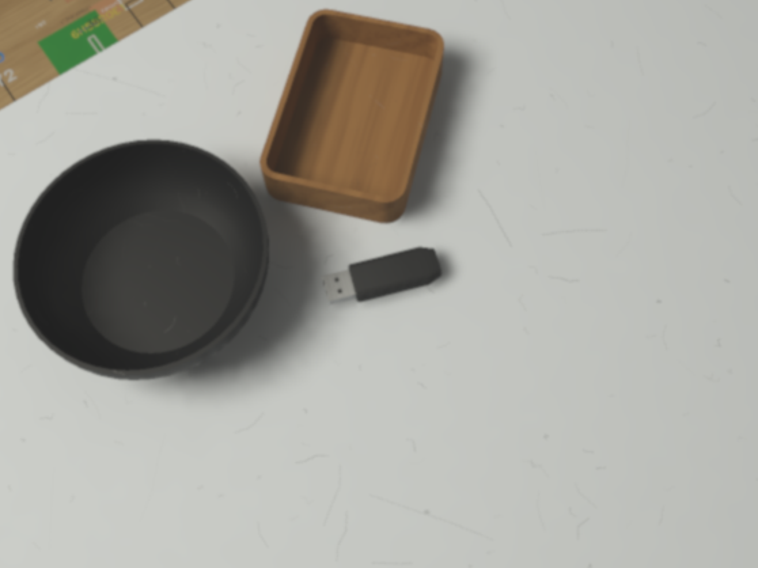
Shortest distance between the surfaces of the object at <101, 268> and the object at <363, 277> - 2.6 cm
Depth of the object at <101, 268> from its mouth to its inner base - 3.1 cm
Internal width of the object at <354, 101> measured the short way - 5.9 cm
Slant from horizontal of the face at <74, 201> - 65°
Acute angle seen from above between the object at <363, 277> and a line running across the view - 15°
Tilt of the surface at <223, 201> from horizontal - 52°
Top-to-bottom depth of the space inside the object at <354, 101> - 1.9 cm
